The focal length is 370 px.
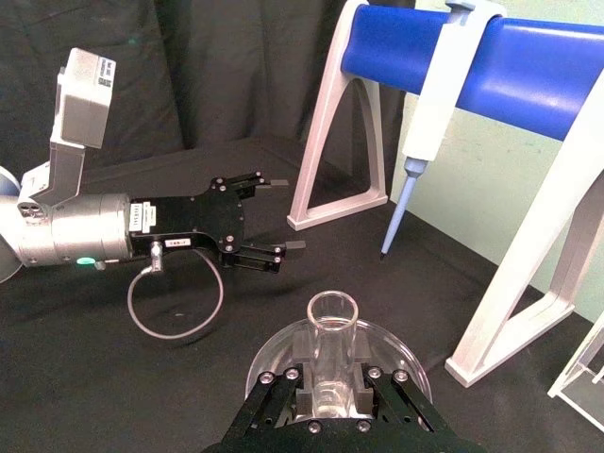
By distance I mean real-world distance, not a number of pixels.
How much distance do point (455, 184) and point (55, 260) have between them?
76.8 centimetres

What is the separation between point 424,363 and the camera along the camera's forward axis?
34.3 centimetres

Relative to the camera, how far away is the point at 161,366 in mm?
334

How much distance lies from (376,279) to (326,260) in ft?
0.22

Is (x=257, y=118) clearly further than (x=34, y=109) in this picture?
Yes

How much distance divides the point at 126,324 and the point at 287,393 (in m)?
0.30

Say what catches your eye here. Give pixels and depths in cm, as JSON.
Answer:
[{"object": "stickers", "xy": [138, 215], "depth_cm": 31.5}]

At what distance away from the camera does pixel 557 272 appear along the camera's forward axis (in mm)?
364

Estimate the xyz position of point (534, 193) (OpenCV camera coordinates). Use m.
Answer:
(0.434, -0.062, 0.686)

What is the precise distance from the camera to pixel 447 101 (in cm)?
29.3

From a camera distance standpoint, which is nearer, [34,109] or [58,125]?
[58,125]

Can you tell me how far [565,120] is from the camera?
9.59 inches

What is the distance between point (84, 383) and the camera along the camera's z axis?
0.32 meters

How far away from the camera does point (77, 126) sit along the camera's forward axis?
21.2cm

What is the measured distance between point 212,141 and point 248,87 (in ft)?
0.44

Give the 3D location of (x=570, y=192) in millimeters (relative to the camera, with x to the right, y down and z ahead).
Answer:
(174, -22, 238)

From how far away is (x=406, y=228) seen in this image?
0.53 m
